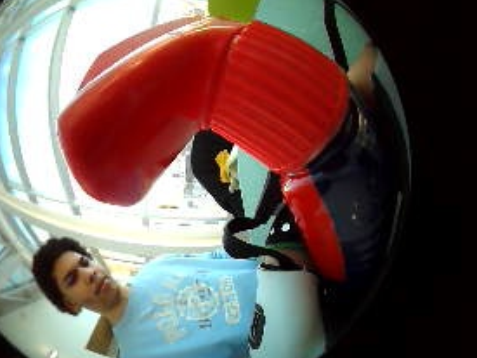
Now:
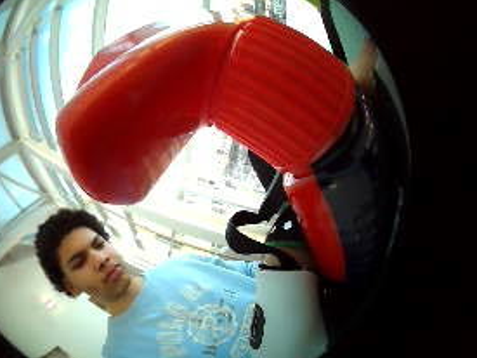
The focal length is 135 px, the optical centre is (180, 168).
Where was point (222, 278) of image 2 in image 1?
[194, 264]
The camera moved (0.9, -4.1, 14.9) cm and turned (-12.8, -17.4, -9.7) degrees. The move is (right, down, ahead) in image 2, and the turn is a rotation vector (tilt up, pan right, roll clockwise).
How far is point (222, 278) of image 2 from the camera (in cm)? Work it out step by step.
Same point in image 1: (194, 264)
Lens distortion: too large to triangulate
Depth ≈ 29.4 cm
